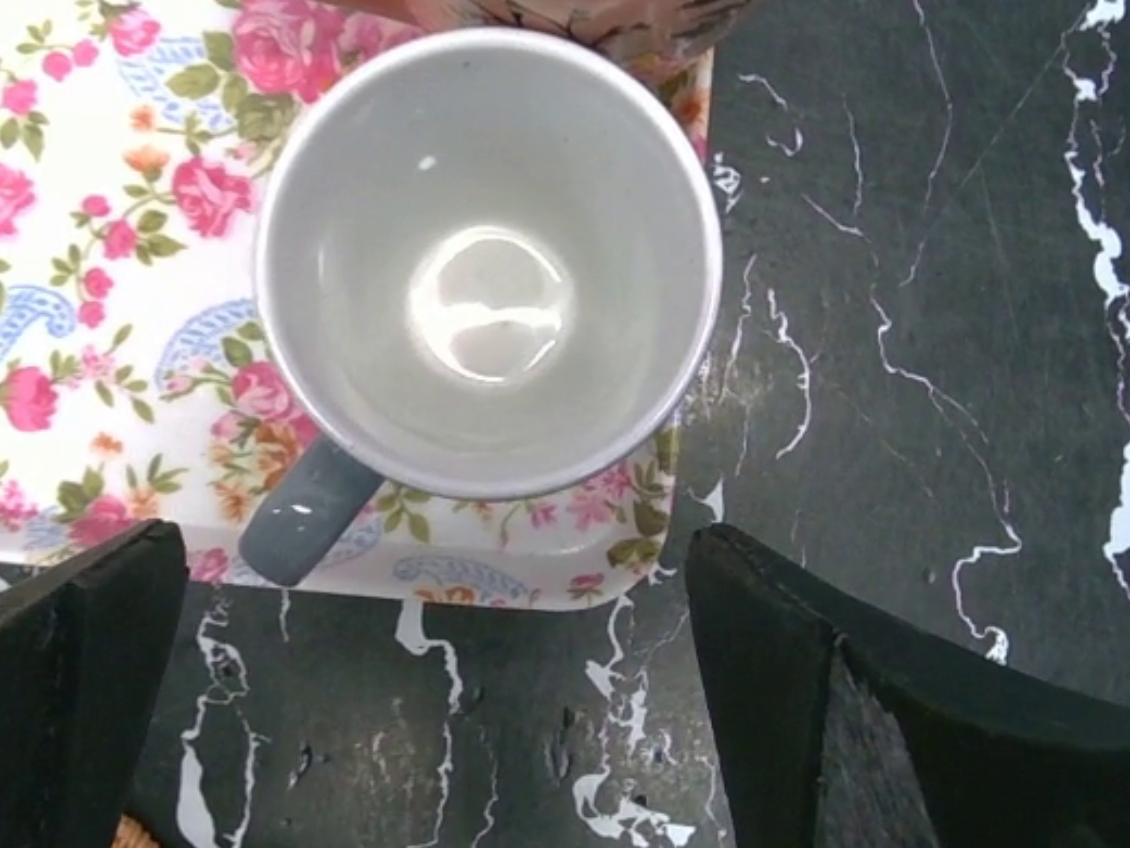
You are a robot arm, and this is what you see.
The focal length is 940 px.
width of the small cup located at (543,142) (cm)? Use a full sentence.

The width of the small cup located at (543,142) is 6.5 cm.

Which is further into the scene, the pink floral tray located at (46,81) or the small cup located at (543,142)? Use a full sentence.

Of the pink floral tray located at (46,81) and the small cup located at (543,142), the one farther from the camera is the pink floral tray.

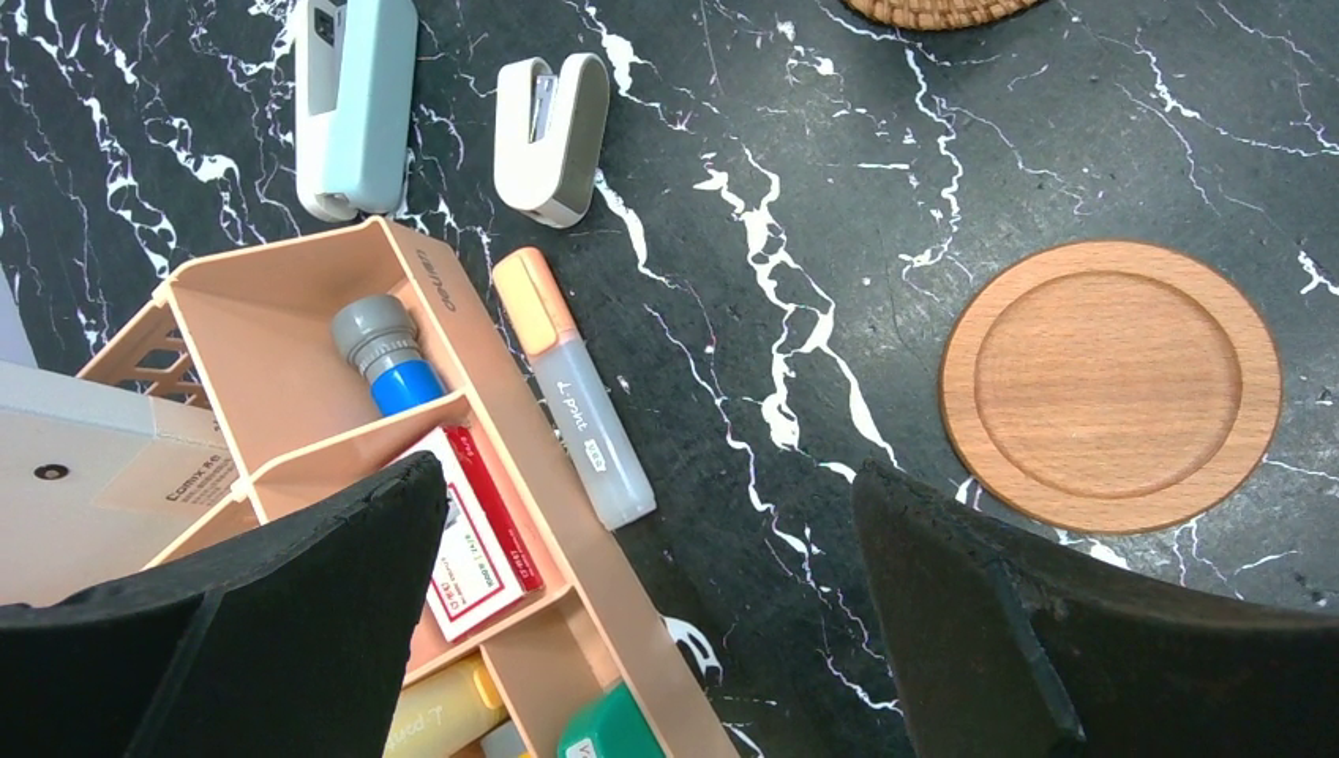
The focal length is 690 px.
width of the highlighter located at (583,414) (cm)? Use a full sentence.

The width of the highlighter located at (583,414) is 2.3 cm.

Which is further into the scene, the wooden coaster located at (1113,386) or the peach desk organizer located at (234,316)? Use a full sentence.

Of the wooden coaster located at (1113,386) and the peach desk organizer located at (234,316), the one farther from the camera is the peach desk organizer.

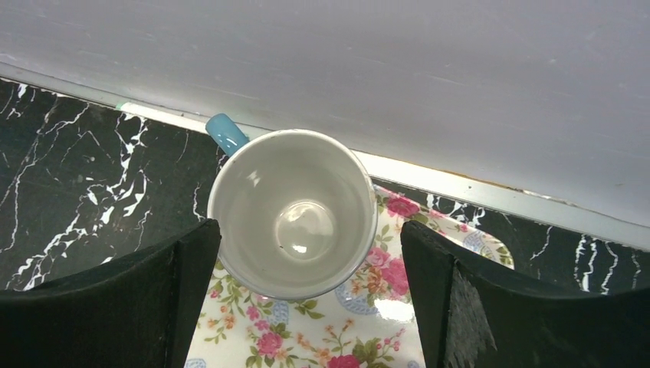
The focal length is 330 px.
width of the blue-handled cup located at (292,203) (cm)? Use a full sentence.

The width of the blue-handled cup located at (292,203) is 8.0 cm.

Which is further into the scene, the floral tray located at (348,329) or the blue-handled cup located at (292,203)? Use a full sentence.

Of the floral tray located at (348,329) and the blue-handled cup located at (292,203), the one farther from the camera is the floral tray.

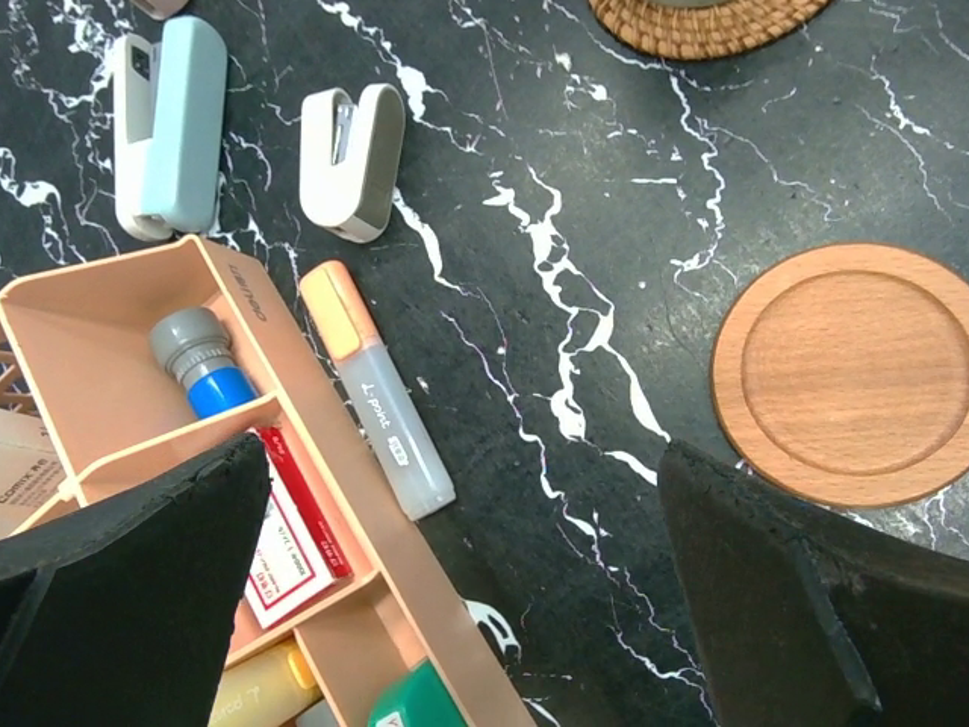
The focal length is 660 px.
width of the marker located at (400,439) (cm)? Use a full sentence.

The width of the marker located at (400,439) is 2.2 cm.

